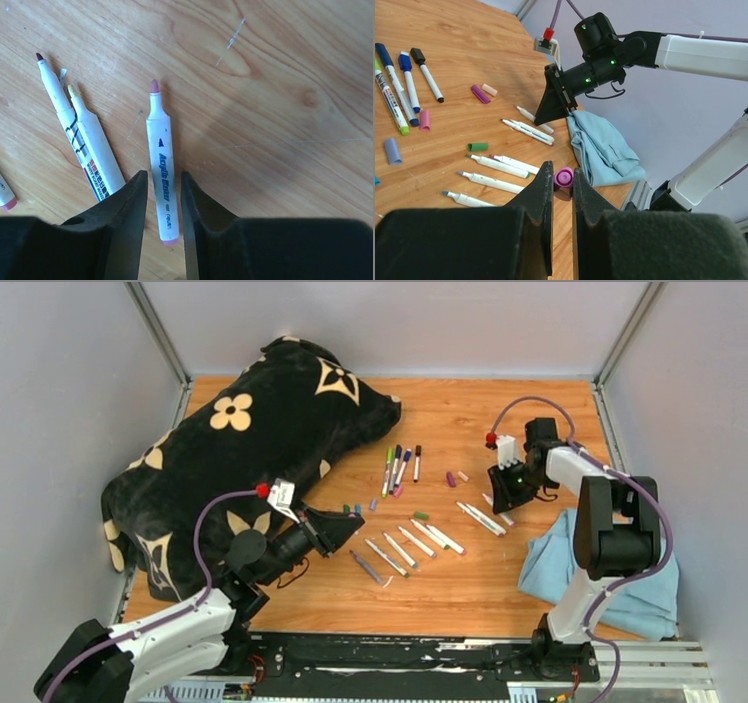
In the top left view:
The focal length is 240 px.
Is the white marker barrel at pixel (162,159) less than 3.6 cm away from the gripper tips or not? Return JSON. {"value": true}
